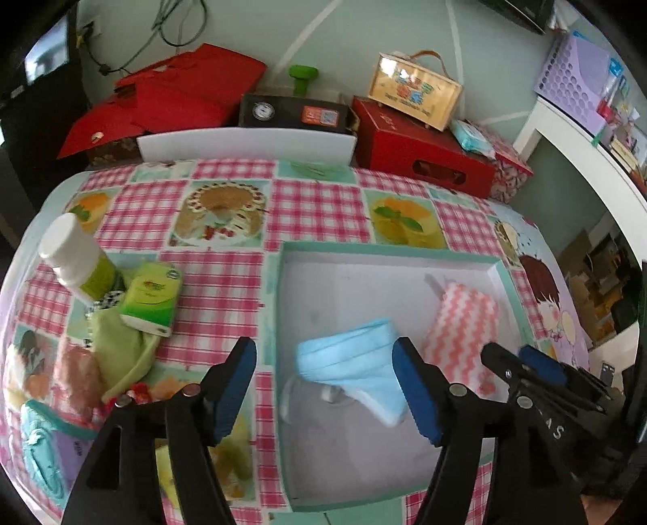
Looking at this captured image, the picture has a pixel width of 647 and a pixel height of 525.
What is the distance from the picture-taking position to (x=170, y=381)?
171 mm

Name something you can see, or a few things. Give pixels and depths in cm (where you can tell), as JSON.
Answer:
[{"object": "light blue folded cloth", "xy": [356, 355], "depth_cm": 17.2}, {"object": "yellow carry case", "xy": [417, 95], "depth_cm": 41.6}, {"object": "white shelf", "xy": [586, 154]}, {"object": "green cloth", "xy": [121, 347], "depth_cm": 15.4}, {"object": "green label", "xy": [101, 278]}, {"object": "green tissue pack", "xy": [152, 299], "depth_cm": 17.6}]

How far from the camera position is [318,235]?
0.280 metres

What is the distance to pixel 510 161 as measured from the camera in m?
0.463

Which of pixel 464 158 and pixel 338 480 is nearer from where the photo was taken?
pixel 338 480

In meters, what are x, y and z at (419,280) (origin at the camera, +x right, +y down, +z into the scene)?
(0.110, 0.002, 0.266)

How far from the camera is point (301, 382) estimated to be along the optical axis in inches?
7.44

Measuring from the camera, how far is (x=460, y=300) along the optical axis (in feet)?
0.749

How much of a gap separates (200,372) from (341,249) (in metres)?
0.176

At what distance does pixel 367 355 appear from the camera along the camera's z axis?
172 millimetres

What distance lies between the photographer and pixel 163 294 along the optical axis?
184mm

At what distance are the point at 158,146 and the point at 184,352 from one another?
38.3cm

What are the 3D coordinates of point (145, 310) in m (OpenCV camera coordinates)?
(-0.147, 0.027, 0.167)

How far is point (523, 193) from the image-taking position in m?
0.743

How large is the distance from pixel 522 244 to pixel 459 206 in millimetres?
155

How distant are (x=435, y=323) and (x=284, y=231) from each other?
7.55 inches

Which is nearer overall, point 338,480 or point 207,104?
point 338,480

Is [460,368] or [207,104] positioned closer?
[460,368]
